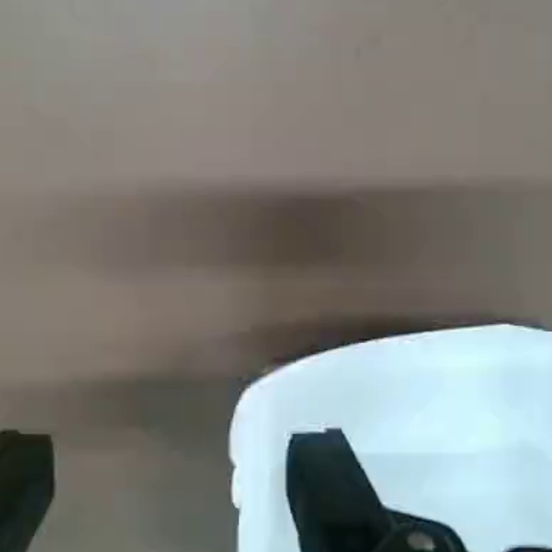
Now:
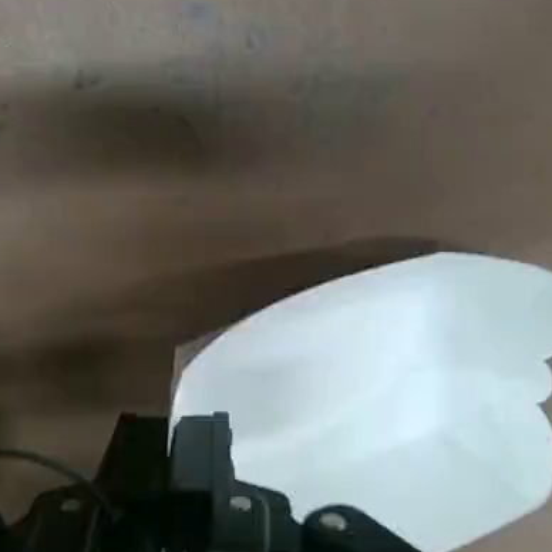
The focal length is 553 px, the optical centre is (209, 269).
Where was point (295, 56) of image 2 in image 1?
out of view
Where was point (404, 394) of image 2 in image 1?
out of view
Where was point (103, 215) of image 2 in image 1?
out of view
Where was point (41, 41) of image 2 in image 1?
out of view
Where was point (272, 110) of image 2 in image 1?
out of view
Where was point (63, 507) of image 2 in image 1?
on the gripper
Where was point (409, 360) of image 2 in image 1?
out of view
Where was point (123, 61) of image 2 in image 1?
out of view
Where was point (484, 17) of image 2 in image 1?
out of view
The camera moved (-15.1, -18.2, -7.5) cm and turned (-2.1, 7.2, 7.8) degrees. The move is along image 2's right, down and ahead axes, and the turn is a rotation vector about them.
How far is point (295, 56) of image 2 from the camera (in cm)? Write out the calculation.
Same point in image 1: out of view, so can't triangulate
Estimated depth ≈ 17.8 cm
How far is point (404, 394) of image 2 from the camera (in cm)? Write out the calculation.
Same point in image 1: out of view, so can't triangulate
Estimated depth ≈ 21.5 cm
